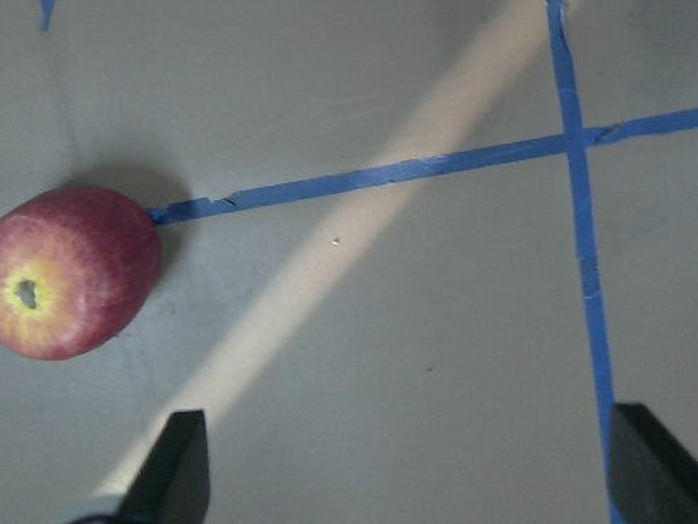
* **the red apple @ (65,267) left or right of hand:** left
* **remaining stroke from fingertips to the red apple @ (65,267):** 11.6 centimeters
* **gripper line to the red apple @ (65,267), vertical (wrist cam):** up by 1.0 centimeters
